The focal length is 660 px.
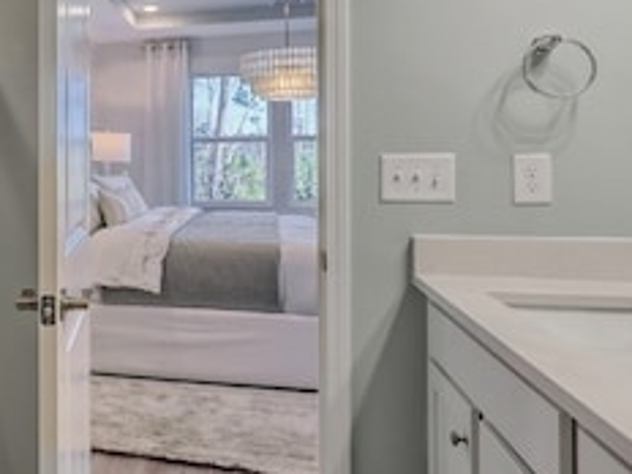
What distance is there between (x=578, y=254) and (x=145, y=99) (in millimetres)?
5490

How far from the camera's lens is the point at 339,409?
198cm

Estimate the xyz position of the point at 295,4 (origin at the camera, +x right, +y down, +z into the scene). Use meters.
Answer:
(-0.22, -2.12, 5.98)

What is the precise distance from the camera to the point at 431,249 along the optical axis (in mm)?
1944

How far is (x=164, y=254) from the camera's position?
350 centimetres

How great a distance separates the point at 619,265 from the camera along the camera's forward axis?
2.00 meters

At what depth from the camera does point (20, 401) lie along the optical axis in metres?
1.96

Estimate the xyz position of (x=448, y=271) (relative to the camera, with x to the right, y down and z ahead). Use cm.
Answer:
(30, 7, 196)

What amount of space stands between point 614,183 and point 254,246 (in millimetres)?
1924

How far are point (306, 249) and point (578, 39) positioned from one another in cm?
192

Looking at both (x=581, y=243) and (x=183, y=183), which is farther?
(x=183, y=183)

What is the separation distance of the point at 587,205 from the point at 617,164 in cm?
12

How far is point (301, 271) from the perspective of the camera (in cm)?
351

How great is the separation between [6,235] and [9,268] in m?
0.10

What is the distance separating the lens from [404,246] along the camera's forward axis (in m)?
1.96

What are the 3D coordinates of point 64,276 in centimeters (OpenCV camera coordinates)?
(-51, 9, 126)

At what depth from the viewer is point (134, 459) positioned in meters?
2.63

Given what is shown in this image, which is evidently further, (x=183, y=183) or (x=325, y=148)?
(x=183, y=183)

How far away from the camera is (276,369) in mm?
3467

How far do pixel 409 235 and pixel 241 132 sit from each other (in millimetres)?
5238

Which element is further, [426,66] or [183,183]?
[183,183]
